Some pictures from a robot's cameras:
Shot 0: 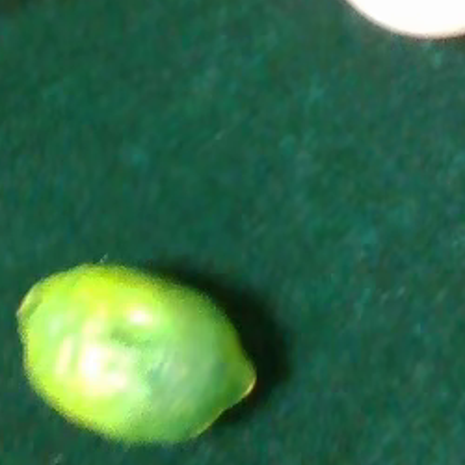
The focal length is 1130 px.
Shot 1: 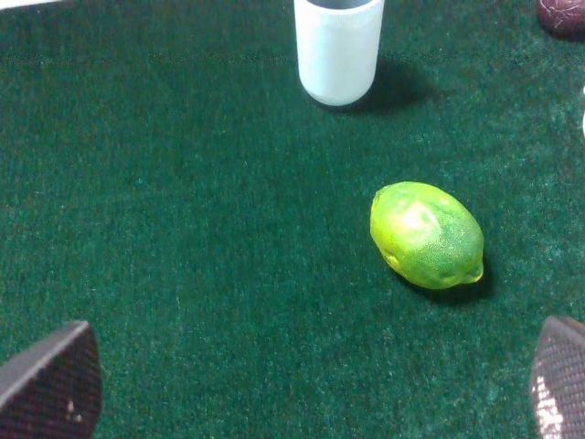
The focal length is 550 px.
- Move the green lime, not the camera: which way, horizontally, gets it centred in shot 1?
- left
